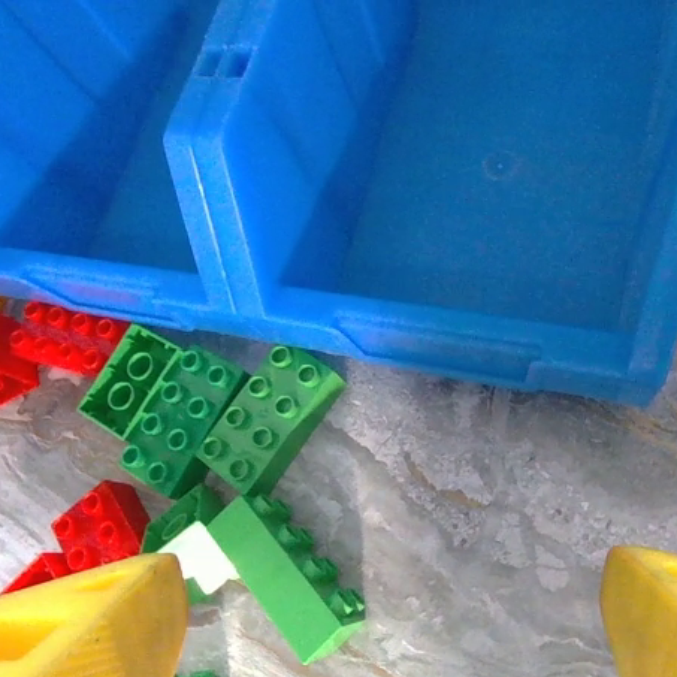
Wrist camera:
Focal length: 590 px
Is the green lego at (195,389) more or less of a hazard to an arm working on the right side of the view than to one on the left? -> Less
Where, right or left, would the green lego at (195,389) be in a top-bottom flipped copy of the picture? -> Left
